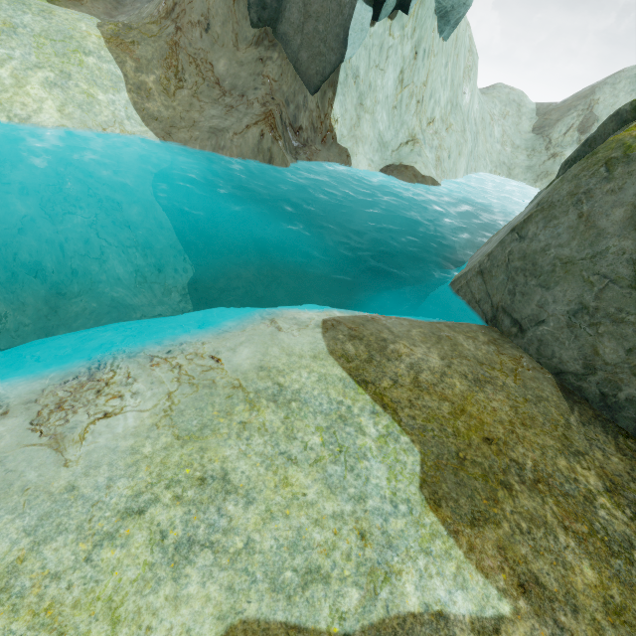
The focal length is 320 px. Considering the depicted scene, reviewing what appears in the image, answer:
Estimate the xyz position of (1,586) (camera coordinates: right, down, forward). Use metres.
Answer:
(-2.89, 2.46, 2.90)

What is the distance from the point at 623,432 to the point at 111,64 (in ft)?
72.9

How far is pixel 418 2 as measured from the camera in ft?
59.7

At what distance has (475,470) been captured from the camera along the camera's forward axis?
5066 mm

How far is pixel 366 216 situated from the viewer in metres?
19.2

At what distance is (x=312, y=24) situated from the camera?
50.2ft

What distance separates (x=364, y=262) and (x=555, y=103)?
120ft

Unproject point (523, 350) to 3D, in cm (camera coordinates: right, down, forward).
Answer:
(521, 82, 808)

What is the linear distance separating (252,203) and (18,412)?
1387cm

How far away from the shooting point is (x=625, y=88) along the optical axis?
107ft

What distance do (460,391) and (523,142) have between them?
39.5 m

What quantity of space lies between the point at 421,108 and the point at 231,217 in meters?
15.5

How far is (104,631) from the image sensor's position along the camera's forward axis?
2.86 metres

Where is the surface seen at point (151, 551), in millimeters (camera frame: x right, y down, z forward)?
(-1754, 2456, 3352)

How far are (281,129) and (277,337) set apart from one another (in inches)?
558

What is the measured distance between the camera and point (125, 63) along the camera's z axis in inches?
574

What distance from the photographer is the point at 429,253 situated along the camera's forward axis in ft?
67.6

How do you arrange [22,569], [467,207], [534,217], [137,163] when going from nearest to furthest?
[22,569], [534,217], [137,163], [467,207]

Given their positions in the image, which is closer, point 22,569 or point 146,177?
point 22,569

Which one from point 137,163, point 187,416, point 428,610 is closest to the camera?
point 428,610

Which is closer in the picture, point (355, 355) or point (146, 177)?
point (355, 355)

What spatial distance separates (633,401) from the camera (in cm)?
653

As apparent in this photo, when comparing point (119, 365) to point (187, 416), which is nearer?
point (187, 416)
